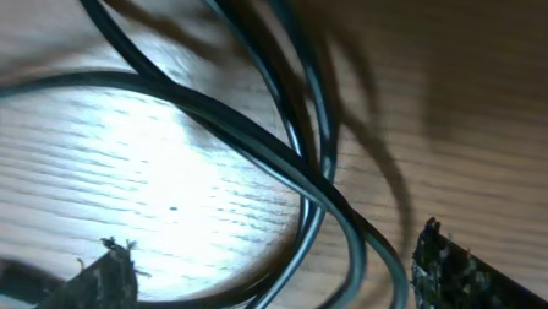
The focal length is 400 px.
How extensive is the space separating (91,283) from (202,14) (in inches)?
2.85

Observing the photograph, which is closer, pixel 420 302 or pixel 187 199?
pixel 420 302

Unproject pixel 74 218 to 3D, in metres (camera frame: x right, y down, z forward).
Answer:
(-0.071, 0.023, 0.140)

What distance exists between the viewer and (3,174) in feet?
0.431

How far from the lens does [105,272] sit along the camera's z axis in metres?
0.081

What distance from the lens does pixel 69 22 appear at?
0.355ft

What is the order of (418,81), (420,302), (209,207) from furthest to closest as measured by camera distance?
(209,207) > (418,81) > (420,302)

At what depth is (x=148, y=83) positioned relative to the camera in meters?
0.115

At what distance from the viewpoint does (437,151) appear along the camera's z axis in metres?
0.127

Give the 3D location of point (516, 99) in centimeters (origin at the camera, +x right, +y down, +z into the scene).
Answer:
(7.3, -1.6, 11.9)

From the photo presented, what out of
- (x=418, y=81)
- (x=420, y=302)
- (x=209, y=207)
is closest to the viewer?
(x=420, y=302)

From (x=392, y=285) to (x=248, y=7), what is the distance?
0.369 feet

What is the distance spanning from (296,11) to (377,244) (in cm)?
8.4

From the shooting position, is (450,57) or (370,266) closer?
(450,57)

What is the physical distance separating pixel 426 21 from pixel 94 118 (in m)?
0.102

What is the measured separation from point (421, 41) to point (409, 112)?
0.071 ft

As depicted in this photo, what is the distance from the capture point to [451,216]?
0.456ft

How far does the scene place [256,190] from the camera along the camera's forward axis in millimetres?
134

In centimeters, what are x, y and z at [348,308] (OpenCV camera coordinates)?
(2.9, 5.9, 15.9)

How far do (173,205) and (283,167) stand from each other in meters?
0.042

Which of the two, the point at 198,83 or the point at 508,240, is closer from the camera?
the point at 198,83

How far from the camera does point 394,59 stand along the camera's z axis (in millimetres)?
114

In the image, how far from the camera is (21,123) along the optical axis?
0.402ft
